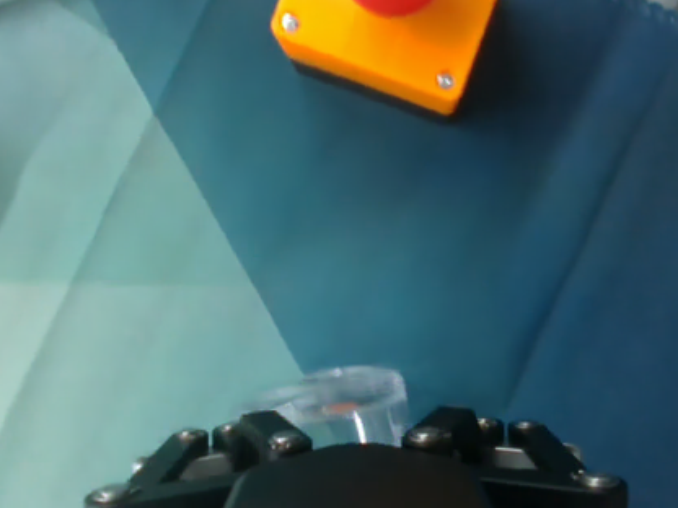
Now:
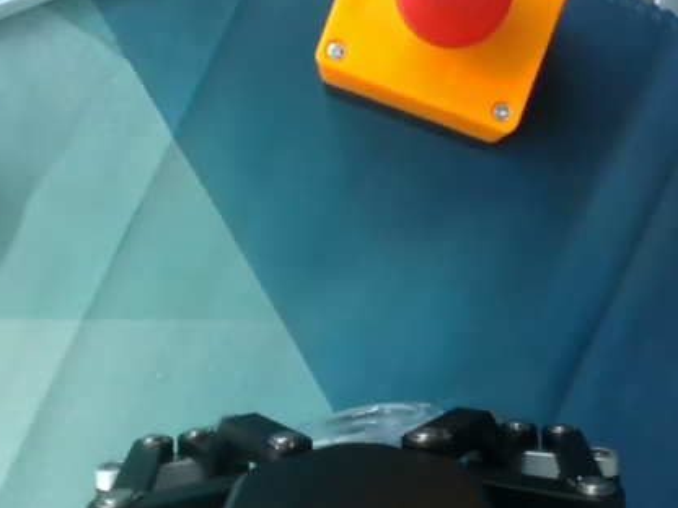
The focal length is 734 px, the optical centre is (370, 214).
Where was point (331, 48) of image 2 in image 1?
[286, 19]
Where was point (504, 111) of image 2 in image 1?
[448, 80]
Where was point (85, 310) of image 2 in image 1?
[71, 274]
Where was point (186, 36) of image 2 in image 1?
[167, 19]
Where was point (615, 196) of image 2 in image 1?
[573, 168]
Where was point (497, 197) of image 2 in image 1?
[459, 170]
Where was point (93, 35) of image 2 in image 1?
[83, 16]
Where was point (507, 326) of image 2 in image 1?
[468, 293]
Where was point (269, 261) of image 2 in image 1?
[242, 229]
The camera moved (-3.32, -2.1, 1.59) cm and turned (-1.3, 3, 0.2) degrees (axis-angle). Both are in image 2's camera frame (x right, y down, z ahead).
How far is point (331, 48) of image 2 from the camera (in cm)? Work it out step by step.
Match in image 1: (286, 19)
Lens distortion: small
With the camera's turn undone = (286, 19) rotated by (1.3, -3, -0.2) degrees = (245, 0)
Parallax in x = 245 - 331 = -86 px
Pixels from centre = 245 - 370 = -125 px
Depth = (focal length * move right - pixels from centre * move ahead) / parallax = (734 * (-3.32) - (-125) * 1.59) / (-86) = (-2436.88 - (-198.75)) / (-86) = -2238.13 / (-86) = 26.0 cm
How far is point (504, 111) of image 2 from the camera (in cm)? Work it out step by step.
Match in image 1: (448, 80)
Lens distortion: small
With the camera's turn undone = (448, 80) rotated by (1.3, -3, -0.2) degrees = (409, 63)
Parallax in x = 409 - 504 = -95 px
Pixels from centre = 409 - 370 = 39 px
Depth = (focal length * move right - pixels from centre * move ahead) / parallax = (734 * (-3.32) - 39 * 1.59) / (-95) = (-2436.88 - 62.01) / (-95) = -2498.89 / (-95) = 26.3 cm
